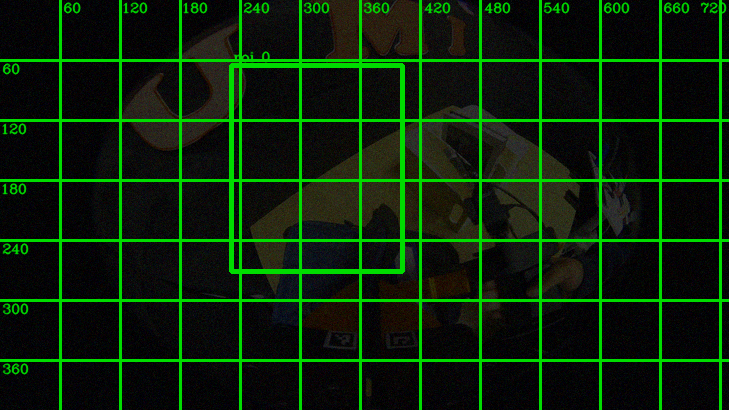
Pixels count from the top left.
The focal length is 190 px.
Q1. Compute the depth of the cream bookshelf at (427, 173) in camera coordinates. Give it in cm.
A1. Approximately 38.3 cm.

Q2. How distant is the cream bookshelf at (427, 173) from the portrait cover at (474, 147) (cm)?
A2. Approximately 13.7 cm.

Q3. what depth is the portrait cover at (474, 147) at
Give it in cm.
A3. Approximately 33.5 cm.

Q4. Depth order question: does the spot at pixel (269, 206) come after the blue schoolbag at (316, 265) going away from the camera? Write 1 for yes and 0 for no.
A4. 1

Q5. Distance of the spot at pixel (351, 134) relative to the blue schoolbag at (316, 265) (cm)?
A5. Approximately 45.4 cm.

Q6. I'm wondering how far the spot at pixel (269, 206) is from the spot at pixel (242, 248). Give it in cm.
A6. Approximately 21.6 cm.

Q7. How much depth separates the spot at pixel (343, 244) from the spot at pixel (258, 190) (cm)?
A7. Approximately 10.4 cm.

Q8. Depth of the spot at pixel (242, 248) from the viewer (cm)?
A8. Approximately 55.1 cm.

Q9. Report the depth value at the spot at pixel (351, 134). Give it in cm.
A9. Approximately 54.4 cm.

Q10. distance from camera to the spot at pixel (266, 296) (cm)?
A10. Approximately 62.0 cm.

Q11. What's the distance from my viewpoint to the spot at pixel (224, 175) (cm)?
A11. Approximately 36.6 cm.

